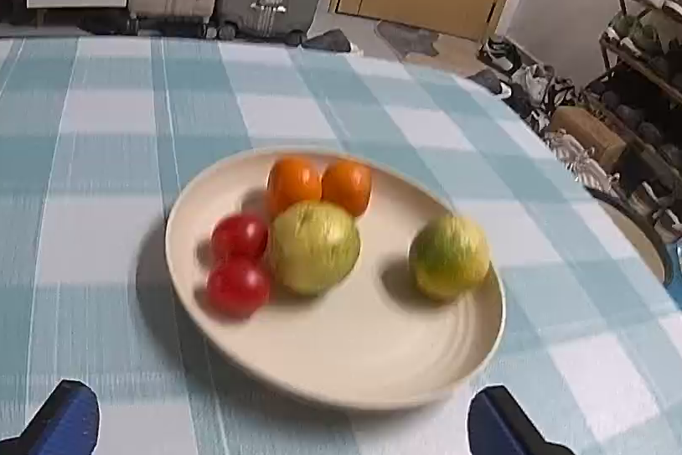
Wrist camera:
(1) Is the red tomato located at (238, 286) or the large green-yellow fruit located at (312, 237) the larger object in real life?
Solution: the large green-yellow fruit
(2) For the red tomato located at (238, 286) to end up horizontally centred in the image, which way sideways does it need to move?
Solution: right
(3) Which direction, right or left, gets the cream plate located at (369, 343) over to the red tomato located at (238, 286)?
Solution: left
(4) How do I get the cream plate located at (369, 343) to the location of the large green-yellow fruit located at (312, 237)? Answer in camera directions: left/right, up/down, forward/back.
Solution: left: 3.5 centimetres, up: 6.3 centimetres and back: 0.9 centimetres
